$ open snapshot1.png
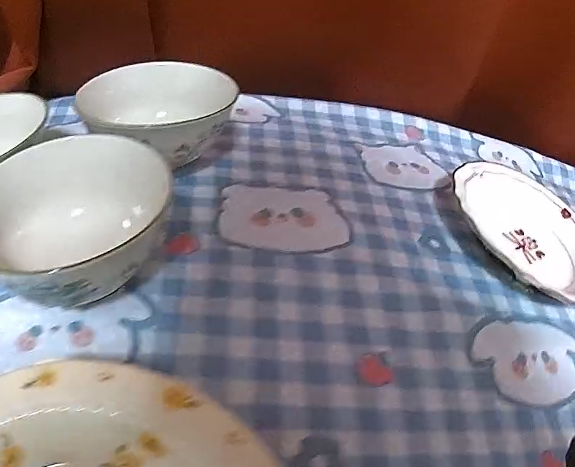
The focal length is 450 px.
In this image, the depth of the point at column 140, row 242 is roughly twenty-one centimetres.
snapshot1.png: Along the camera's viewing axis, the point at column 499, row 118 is fifty-three centimetres out.
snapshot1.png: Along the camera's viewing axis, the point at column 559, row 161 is fifty-six centimetres out.
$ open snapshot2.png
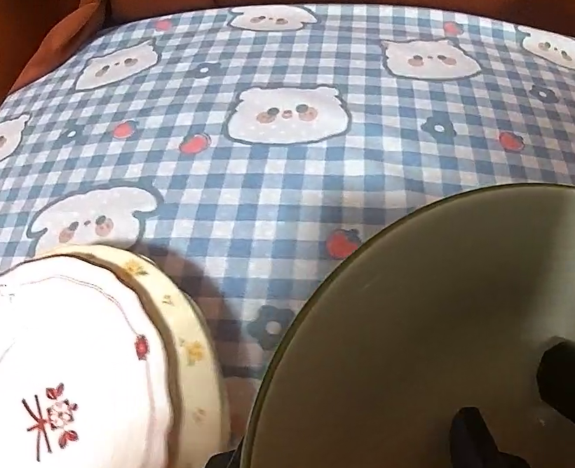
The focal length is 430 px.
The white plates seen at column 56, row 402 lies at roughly twenty-one centimetres from the camera.
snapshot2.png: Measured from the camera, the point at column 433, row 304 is nine centimetres away.
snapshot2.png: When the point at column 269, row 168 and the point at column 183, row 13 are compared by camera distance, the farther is the point at column 183, row 13.
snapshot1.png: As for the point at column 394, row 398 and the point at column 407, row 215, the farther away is the point at column 407, row 215.
